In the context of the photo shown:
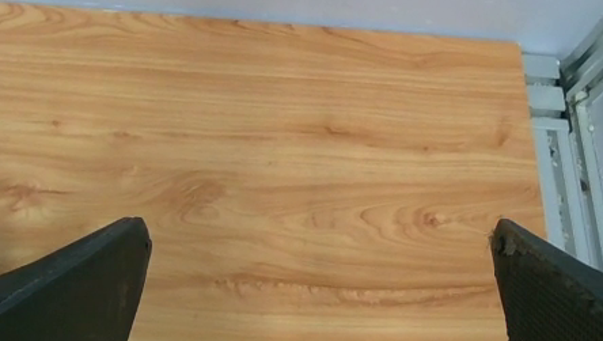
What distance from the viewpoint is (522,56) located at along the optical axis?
459 mm

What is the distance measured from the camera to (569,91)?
0.47 m

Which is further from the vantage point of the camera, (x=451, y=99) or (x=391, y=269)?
(x=451, y=99)

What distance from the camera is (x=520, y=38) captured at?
455 mm

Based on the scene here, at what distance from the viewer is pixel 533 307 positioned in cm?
11.3

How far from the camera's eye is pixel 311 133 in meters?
0.41

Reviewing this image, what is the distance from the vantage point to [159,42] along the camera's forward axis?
43.1 cm

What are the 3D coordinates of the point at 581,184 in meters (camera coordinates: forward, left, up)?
(0.447, -0.221, -0.011)

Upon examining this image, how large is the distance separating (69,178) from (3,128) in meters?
0.06

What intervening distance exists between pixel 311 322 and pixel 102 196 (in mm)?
157

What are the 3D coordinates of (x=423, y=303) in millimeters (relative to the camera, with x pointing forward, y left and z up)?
(374, -79, -86)

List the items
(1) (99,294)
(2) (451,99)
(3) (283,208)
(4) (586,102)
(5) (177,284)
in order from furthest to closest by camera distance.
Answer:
1. (4) (586,102)
2. (2) (451,99)
3. (3) (283,208)
4. (5) (177,284)
5. (1) (99,294)

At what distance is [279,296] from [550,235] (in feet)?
0.67

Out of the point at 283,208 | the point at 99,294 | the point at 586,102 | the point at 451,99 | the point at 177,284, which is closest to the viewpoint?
the point at 99,294

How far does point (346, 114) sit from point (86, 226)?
0.19 m

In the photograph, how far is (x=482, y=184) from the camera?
0.41 metres

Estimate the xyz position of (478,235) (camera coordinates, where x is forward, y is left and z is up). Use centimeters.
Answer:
(39.4, -12.2, -4.4)

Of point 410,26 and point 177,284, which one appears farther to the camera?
point 410,26

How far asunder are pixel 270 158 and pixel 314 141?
33 mm

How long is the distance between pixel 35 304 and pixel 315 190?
30.1cm

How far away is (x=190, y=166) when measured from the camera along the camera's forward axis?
1.305 ft

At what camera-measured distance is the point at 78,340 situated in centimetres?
11.6
